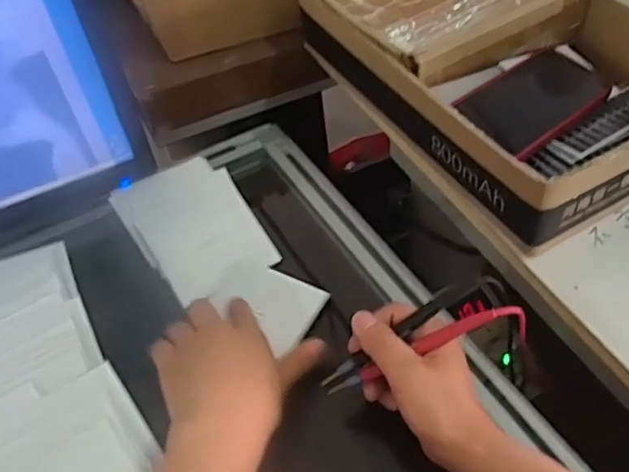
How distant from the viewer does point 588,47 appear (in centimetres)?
56.0

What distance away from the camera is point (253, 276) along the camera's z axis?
1.691 feet

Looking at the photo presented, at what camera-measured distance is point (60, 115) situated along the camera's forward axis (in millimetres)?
520

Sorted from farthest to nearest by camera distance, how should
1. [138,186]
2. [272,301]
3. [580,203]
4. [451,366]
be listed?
[138,186] → [272,301] → [580,203] → [451,366]

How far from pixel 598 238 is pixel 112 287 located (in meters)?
0.397

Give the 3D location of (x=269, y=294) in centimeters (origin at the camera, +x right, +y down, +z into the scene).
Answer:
(-3.4, 4.9, 50.2)

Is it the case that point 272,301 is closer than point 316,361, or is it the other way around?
point 316,361

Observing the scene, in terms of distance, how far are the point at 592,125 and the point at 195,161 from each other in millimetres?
374

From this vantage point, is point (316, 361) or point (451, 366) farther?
point (316, 361)

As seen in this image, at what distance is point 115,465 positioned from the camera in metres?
0.414

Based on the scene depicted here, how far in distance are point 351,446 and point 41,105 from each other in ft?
1.172

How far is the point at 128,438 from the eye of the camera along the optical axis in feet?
1.387

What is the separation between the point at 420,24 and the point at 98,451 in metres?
0.419

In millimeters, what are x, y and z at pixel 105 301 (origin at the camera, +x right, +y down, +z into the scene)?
(-164, 53, 515)

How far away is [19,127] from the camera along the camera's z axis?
1.677 feet

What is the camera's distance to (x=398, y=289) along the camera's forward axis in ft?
1.651

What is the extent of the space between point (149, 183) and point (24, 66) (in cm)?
15.1

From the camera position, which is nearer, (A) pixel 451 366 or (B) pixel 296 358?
(A) pixel 451 366

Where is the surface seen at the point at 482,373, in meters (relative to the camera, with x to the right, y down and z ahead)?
(0.130, 0.106, 0.440)

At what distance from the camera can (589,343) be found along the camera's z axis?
0.391 m

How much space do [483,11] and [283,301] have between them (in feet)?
1.030

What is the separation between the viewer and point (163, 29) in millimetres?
622

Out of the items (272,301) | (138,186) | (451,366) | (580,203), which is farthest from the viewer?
(138,186)
